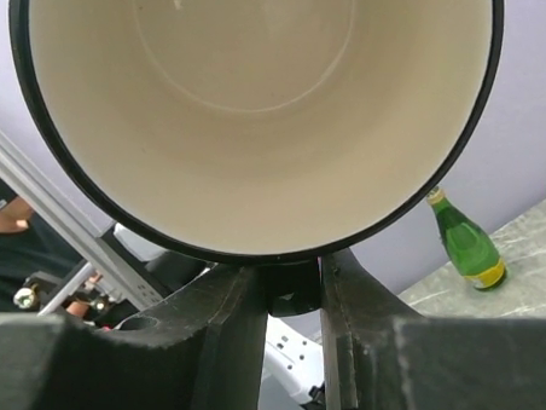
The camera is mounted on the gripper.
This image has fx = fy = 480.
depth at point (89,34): 10.9 cm
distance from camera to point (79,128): 10.6 cm
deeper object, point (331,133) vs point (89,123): Point (331,133)
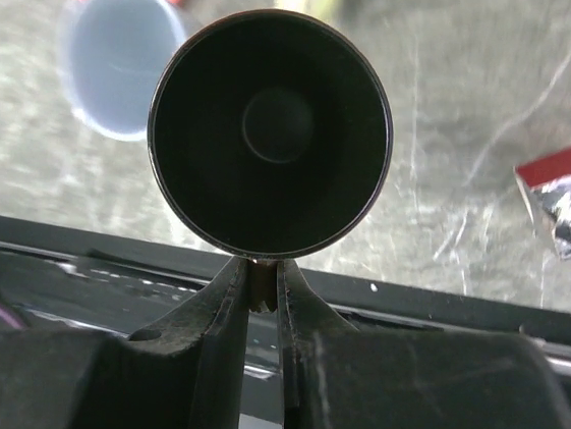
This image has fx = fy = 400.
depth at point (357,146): 12.8 cm
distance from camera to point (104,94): 24.2 cm
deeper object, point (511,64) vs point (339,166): Point (511,64)
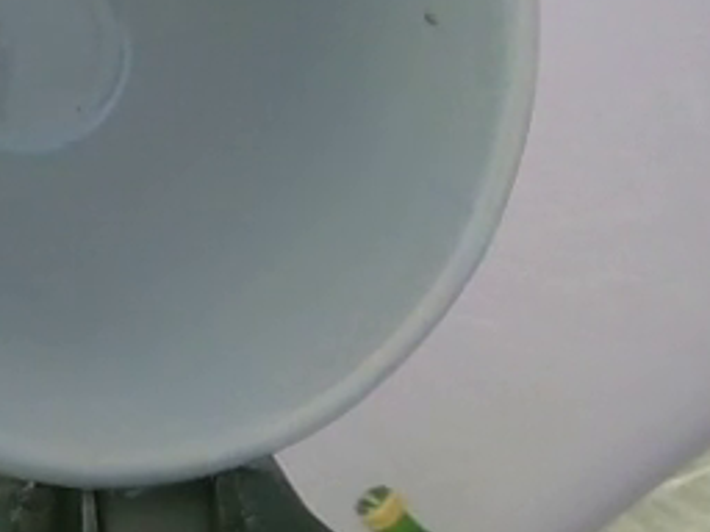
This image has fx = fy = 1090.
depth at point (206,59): 12.4 cm
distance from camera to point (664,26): 82.1 cm
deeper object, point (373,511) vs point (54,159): Point (373,511)
